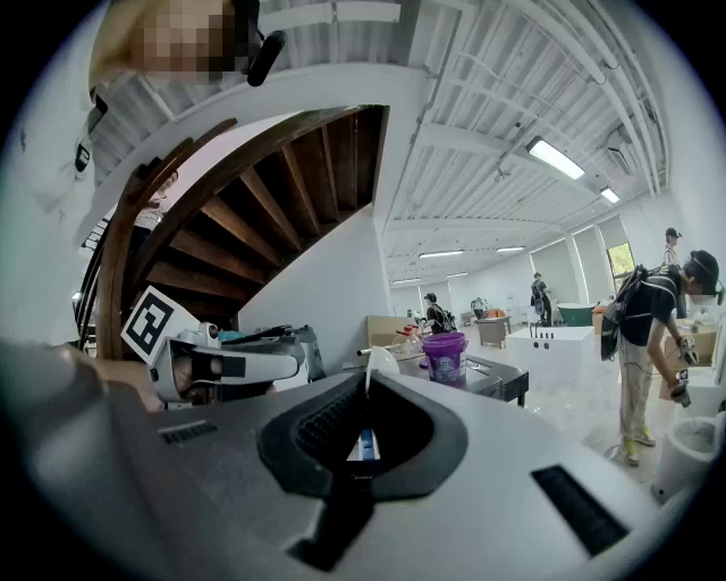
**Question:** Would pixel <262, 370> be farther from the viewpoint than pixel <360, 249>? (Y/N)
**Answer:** N.

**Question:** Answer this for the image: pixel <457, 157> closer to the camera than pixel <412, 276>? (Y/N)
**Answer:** Y.

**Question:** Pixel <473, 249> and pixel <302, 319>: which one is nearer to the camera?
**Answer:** Pixel <302, 319>.

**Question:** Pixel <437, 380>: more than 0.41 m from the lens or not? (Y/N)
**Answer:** Y.

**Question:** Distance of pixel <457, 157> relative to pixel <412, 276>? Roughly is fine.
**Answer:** 3.5 m.

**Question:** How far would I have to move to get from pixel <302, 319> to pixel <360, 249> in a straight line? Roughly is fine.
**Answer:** 1.0 m.

